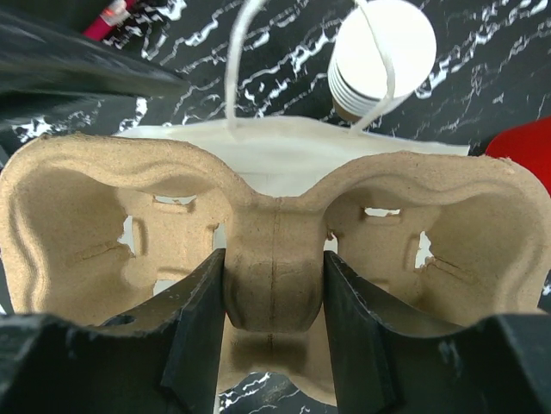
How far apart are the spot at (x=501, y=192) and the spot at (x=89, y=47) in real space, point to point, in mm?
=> 136 mm
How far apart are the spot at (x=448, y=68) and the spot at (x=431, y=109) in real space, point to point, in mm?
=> 59 mm
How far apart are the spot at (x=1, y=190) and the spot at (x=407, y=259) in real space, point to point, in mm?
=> 164 mm
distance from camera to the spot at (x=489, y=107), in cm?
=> 44 cm
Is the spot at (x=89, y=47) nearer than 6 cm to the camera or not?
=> no
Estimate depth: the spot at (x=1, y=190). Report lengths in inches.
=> 5 in
